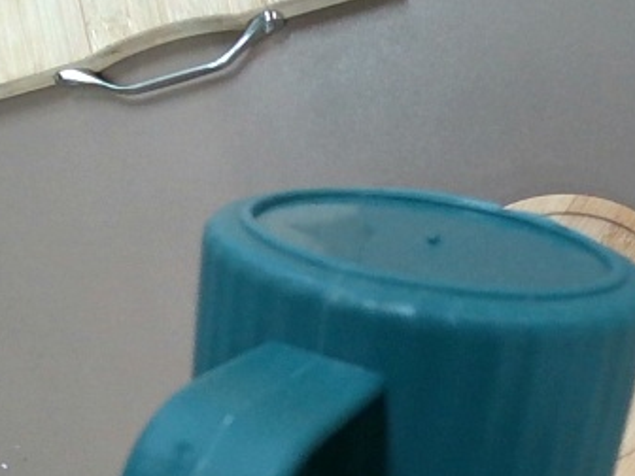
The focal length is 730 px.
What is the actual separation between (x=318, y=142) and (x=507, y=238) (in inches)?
9.92

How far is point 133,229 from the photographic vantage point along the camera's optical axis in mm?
391

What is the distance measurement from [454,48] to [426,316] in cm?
29.7

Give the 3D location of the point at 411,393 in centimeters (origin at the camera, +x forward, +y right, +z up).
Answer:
(9.4, 1.2, -2.0)

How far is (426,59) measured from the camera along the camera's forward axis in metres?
0.368

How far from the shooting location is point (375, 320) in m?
0.093

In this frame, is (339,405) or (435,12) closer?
(339,405)

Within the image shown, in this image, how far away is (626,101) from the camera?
1.126 feet

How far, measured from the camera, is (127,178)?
1.296 feet

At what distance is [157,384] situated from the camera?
378 millimetres

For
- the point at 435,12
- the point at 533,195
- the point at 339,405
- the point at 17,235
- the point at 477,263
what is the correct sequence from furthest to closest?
the point at 17,235 > the point at 435,12 > the point at 533,195 > the point at 477,263 > the point at 339,405

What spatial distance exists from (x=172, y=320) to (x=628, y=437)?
229 mm

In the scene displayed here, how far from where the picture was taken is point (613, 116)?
344mm

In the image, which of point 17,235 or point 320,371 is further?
point 17,235

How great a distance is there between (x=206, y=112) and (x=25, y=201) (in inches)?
4.18

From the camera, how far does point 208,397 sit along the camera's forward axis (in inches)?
3.46

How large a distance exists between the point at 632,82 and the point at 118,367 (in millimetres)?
291

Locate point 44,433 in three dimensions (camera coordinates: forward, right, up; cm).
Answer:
(38.8, -13.9, -10.1)

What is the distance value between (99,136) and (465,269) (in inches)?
12.89

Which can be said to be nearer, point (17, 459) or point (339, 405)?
point (339, 405)

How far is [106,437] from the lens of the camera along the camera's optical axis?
0.381m

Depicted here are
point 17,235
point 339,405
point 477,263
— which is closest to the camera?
point 339,405

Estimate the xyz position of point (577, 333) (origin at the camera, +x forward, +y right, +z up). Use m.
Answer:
(0.099, 0.037, -0.013)
